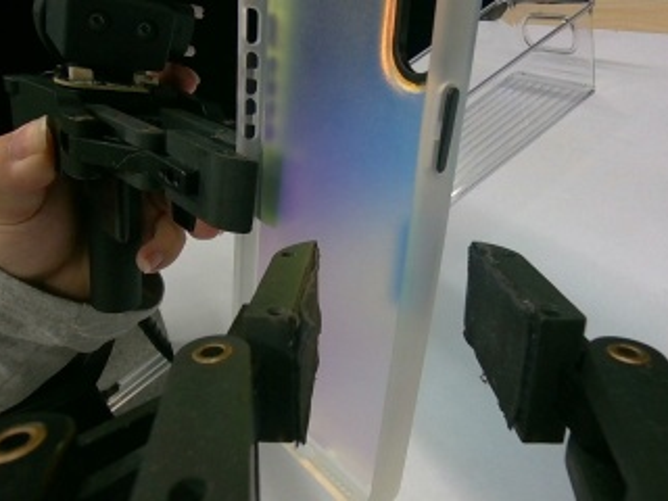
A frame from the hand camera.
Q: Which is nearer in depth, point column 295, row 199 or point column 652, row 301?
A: Point column 295, row 199.
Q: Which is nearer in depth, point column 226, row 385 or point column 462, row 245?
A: Point column 226, row 385.
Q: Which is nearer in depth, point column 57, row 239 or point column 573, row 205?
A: Point column 57, row 239.
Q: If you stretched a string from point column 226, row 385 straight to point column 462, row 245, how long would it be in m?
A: Approximately 0.275 m.
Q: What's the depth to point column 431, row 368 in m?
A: Approximately 0.260 m.
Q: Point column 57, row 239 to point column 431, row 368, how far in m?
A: Approximately 0.204 m.
